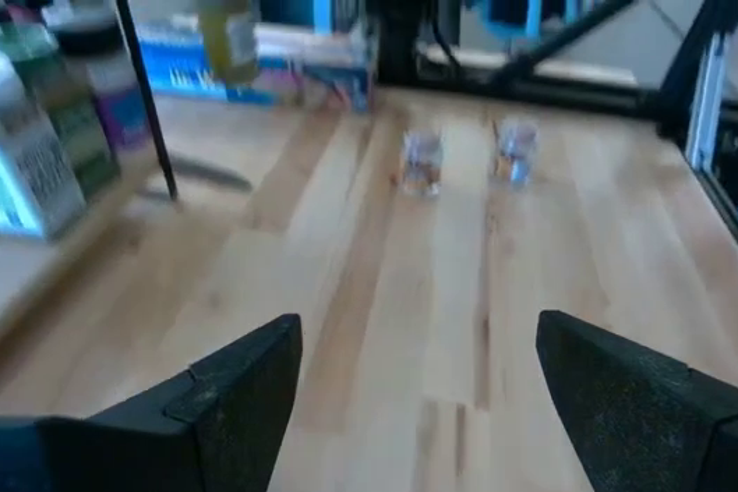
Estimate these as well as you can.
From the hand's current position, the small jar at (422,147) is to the right.
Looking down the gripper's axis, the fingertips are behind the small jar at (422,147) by 0.32 m.
